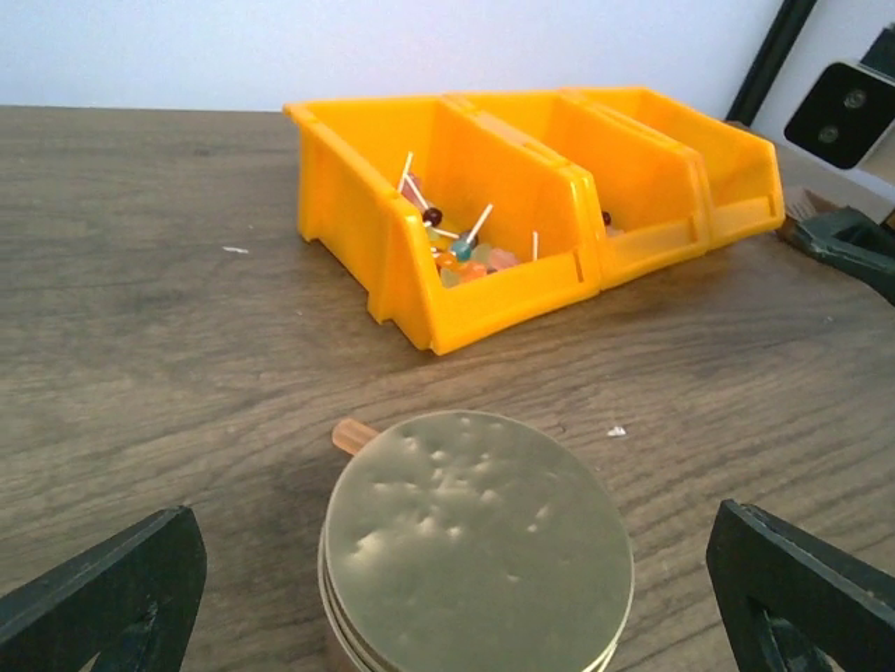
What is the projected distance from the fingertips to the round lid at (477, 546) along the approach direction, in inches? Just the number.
1.3
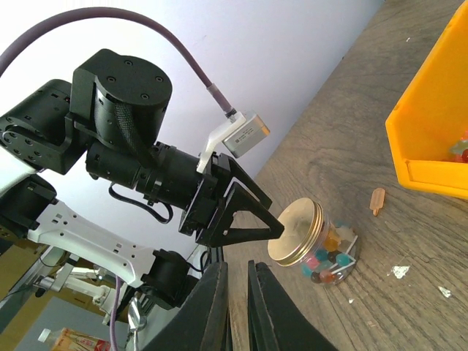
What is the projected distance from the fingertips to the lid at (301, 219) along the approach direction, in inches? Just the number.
7.8
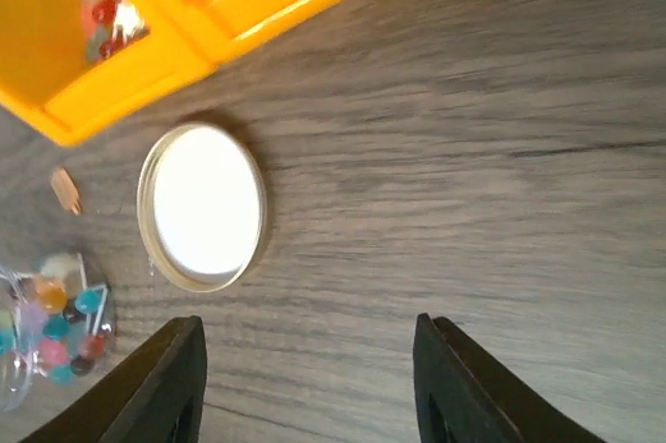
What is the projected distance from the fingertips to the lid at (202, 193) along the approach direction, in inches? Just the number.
6.2
